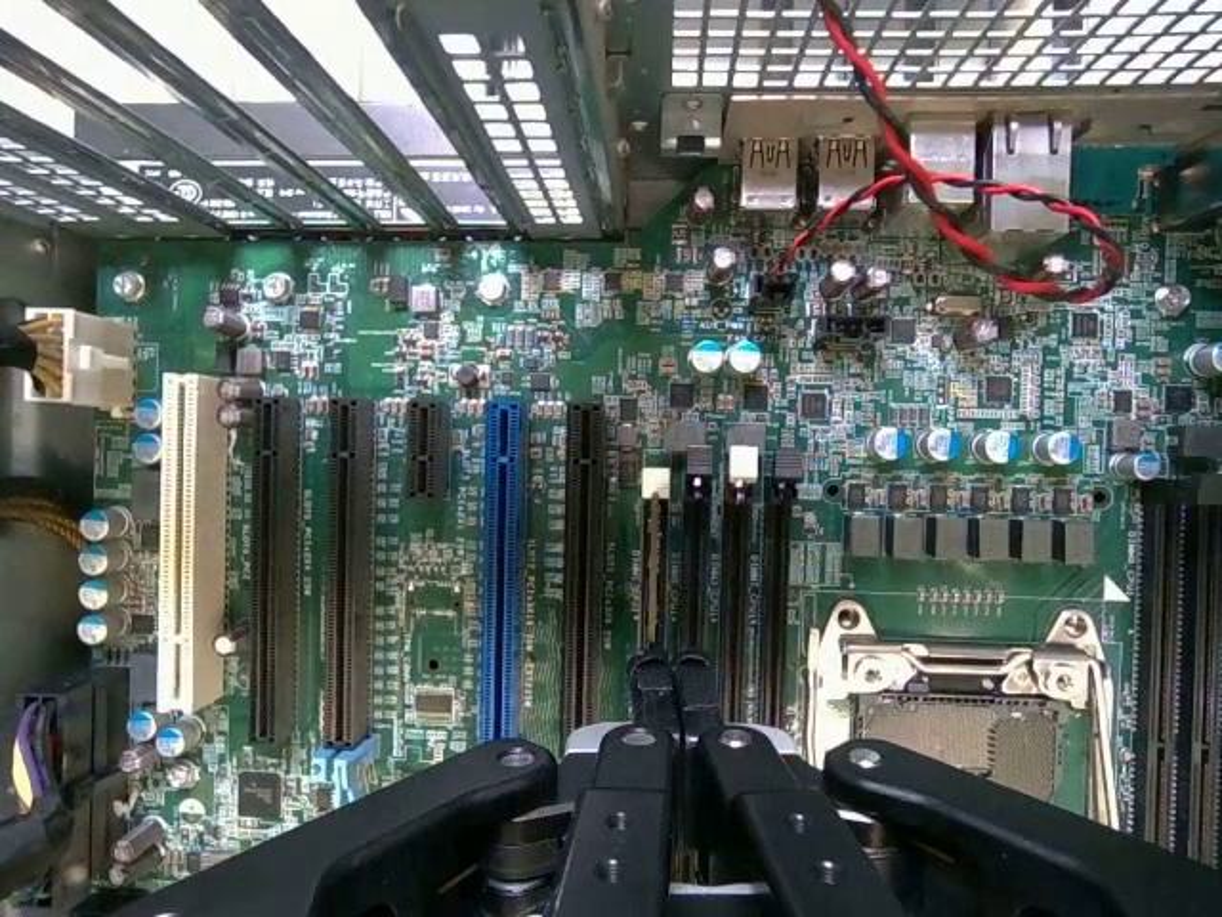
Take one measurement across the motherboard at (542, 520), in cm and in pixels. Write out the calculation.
Actual span ≈ 26.2 cm
Opposite edges: (129, 545), (1134, 486)
Span in pixels = √((1134 - 129)² + (545 - 486)²) = 1007 px
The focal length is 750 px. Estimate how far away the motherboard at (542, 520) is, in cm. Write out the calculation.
Depth = focal length × actual span / span in pixels = 750 × 26.2 / 1007 = 19.5 cm
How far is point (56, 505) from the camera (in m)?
0.193
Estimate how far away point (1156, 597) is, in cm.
18.1
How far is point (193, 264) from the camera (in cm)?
20.1
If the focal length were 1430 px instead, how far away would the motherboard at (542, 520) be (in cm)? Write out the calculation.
Depth = focal length × actual span / span in pixels = 1430 × 26.2 / 1007 = 37.2 cm
